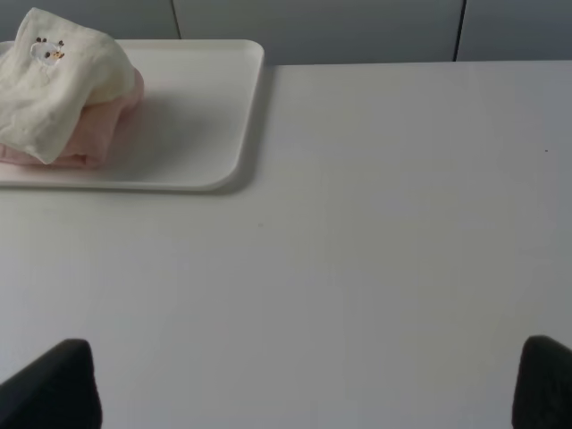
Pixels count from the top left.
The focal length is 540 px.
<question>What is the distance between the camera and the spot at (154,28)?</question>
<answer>737 millimetres</answer>
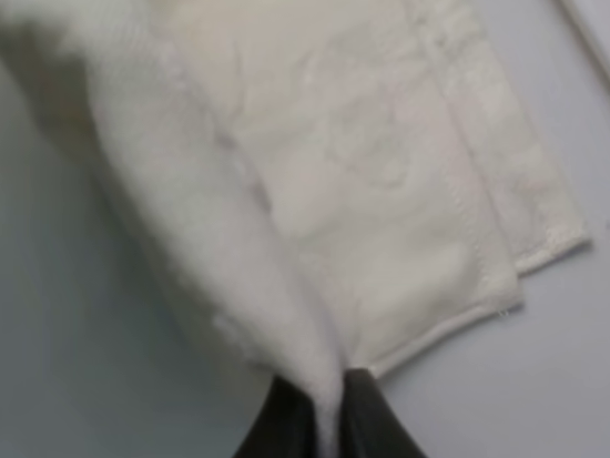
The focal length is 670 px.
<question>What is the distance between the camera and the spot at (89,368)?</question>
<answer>226 millimetres</answer>
